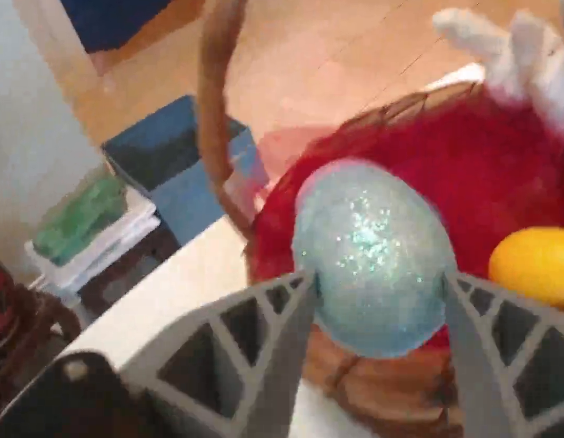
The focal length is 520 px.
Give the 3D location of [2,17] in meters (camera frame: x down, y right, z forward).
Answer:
(-0.471, -0.698, 1.227)

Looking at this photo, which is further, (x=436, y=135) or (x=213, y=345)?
(x=436, y=135)

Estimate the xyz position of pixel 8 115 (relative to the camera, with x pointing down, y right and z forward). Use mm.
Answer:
(-248, -700, 1319)

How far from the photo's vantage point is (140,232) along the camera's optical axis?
1345 millimetres

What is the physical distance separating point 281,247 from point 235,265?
0.657ft

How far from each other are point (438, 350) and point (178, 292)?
0.931 ft

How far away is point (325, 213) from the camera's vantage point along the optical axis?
138 millimetres

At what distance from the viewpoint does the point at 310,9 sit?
2.789m

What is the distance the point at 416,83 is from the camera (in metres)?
1.972

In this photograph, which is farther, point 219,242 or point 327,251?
point 219,242

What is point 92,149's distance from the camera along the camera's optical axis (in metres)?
1.526

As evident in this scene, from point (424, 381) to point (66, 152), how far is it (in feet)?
4.748

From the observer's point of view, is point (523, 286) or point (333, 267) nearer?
point (333, 267)

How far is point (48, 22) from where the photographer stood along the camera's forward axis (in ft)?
8.171

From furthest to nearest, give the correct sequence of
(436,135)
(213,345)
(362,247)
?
(436,135), (362,247), (213,345)

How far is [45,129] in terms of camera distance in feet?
4.614

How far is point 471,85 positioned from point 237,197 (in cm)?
18.0

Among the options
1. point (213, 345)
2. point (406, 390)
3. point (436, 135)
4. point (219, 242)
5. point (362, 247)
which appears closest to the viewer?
point (213, 345)

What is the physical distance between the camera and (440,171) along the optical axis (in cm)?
30.0

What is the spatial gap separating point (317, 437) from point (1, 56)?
1.288 metres

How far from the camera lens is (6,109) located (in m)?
1.312

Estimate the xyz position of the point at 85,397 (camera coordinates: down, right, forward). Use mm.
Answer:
(27, -29, 81)

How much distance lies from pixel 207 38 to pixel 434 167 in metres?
0.167
